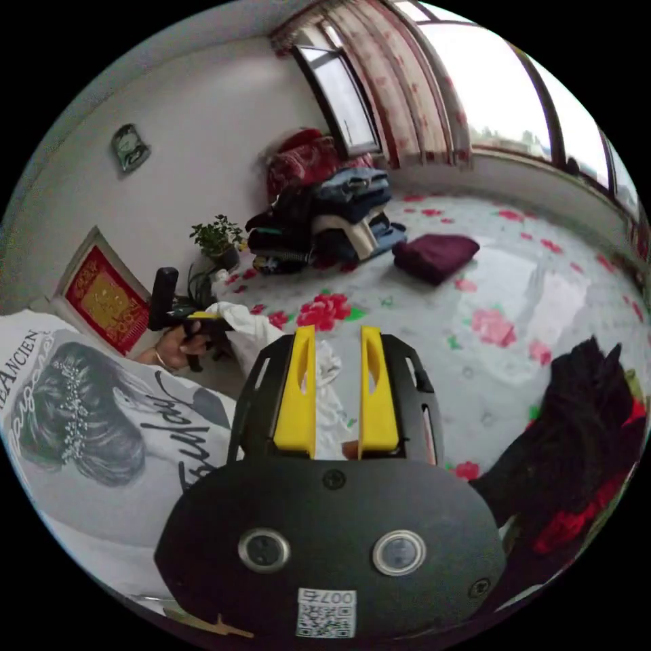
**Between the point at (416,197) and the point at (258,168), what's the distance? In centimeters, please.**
Around 168.8 cm

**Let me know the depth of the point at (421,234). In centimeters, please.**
Around 96.9 cm

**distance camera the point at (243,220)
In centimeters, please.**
Around 177.5 cm

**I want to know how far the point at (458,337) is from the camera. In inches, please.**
Around 20.5 in

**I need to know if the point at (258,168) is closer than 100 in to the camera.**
Yes

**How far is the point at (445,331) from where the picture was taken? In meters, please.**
Around 0.550 m

